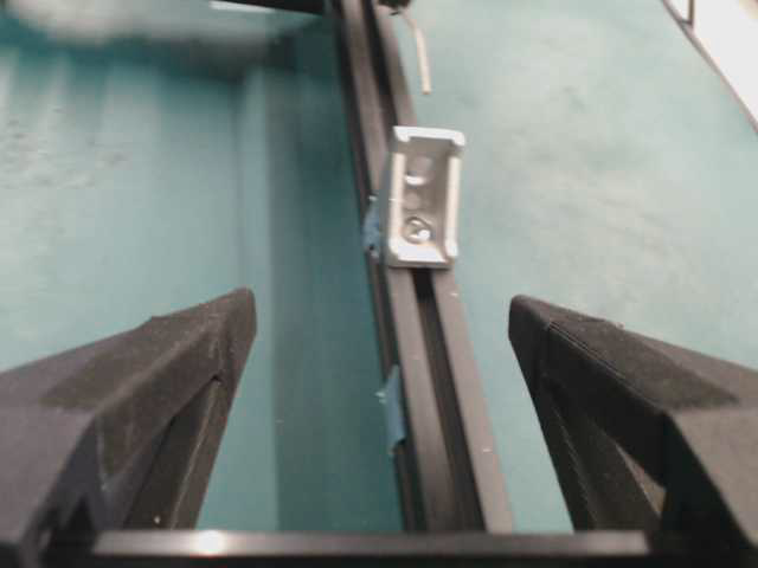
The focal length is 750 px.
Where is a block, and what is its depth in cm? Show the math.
Position in the image: (419, 197)
Endpoints: (419, 266), (428, 128)
Size in the image = √((428 − 419)² + (266 − 128)²) = 138 px
Actual size ≈ 3.8 cm
Depth = focal length × actual size ÷ size in the image = 750 × 3.8 ÷ 138 = 20.7 cm
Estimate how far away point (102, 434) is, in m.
0.097
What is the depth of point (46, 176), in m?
0.254
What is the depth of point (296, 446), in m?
0.204
